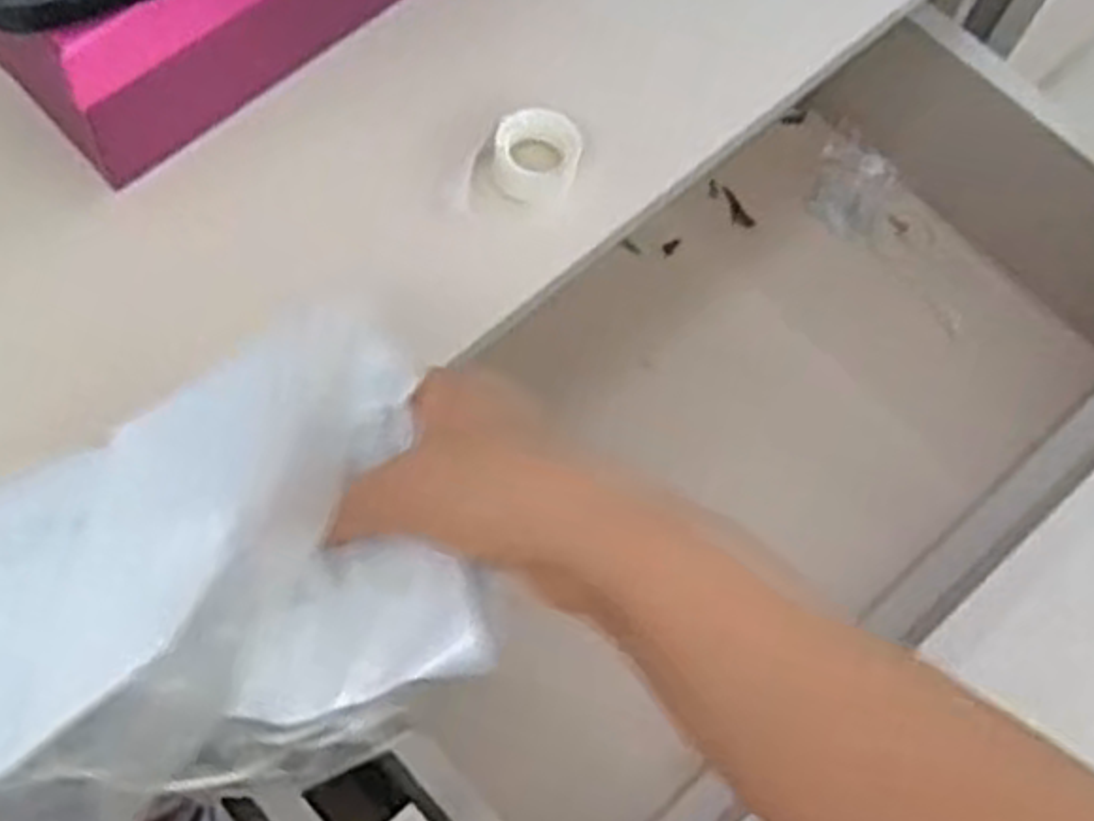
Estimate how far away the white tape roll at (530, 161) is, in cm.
57.3
